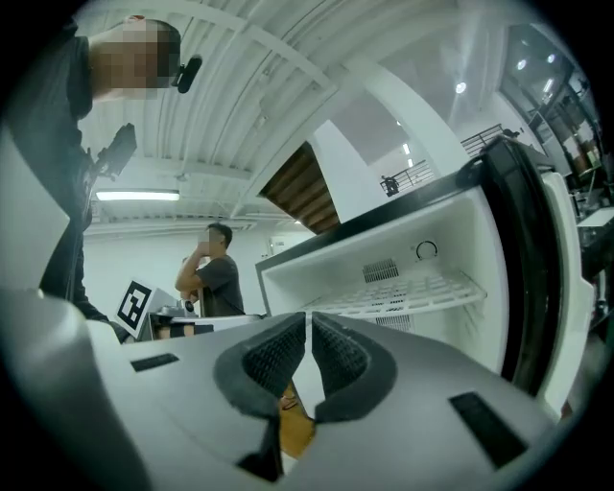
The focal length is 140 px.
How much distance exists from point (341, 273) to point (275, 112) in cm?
194.5

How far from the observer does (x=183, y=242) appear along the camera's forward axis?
8.291 ft

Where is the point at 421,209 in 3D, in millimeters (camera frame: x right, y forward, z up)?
(117, 124, 35)

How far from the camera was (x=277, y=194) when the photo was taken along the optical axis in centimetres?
272.9

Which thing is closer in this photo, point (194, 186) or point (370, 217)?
point (370, 217)

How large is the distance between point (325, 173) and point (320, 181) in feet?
3.148

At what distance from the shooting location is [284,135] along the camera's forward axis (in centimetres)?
150.9

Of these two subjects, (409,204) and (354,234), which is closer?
(409,204)

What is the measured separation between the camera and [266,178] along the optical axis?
7.068 feet

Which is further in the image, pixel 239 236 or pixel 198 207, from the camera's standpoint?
pixel 239 236

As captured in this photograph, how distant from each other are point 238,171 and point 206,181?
0.581m

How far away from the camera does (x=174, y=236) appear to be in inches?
94.71

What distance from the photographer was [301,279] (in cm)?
38.6

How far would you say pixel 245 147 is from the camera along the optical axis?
170.7 centimetres

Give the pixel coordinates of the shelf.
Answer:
(413, 292)

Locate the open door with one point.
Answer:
(523, 260)

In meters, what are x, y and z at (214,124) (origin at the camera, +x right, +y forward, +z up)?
(-1.064, 1.200, 1.372)

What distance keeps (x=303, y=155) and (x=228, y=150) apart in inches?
41.85

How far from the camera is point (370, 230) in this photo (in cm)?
16.1
